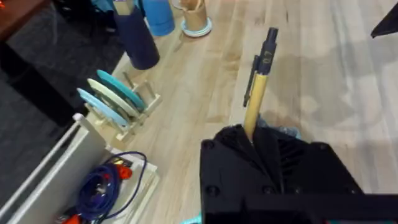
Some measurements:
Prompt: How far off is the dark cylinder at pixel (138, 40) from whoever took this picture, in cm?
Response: Estimated at 51.3 centimetres.

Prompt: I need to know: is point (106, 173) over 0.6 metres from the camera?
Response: No.

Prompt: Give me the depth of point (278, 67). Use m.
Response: Depth: 0.518 metres.

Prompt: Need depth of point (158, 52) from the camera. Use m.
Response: I'd say 0.582 metres.

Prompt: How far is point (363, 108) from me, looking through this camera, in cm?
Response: Around 43.2 centimetres.

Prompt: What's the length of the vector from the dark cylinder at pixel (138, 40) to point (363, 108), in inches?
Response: Looks like 19.1 inches.

